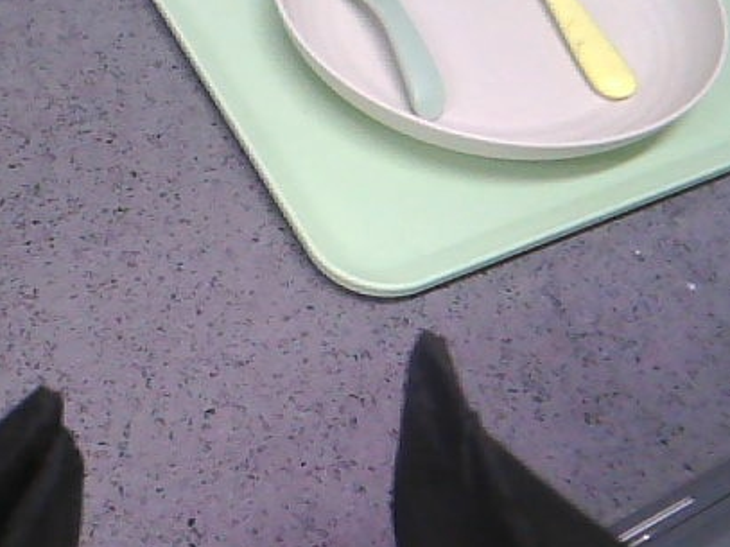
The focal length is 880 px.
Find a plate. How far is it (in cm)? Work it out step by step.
Pixel: (519, 99)
Edges: (280, 13), (725, 13)
Size in pixels = 725 − 280 = 445 px
Actual size ≈ 21.9 cm
Distance from the camera = focal length × actual size / size in pixels = 880 × 21.9 / 445 = 43.3 cm
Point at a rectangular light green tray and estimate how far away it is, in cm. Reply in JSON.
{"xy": [395, 216], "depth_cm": 38.2}
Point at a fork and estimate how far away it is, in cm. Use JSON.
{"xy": [599, 60], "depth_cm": 43.5}
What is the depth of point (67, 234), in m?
0.368
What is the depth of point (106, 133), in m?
0.403
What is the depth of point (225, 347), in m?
0.341
